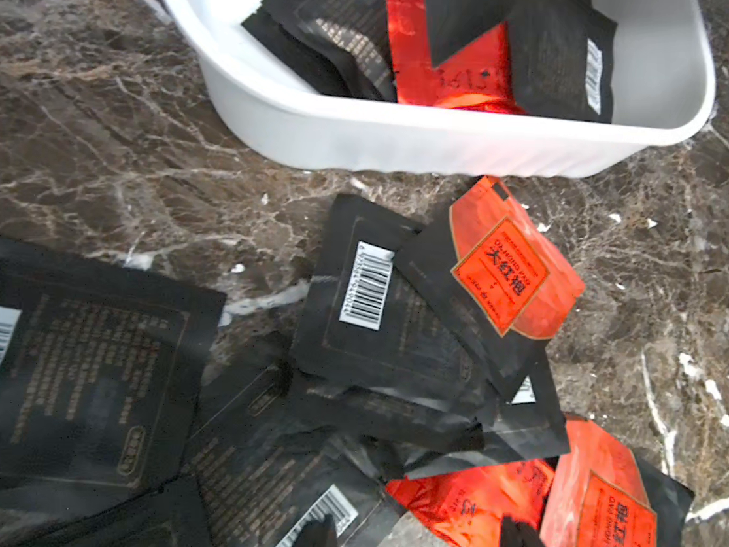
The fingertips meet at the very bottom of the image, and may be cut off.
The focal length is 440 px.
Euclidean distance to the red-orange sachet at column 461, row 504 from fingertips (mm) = 88
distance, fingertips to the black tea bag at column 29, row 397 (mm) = 140
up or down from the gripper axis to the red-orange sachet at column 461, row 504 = down
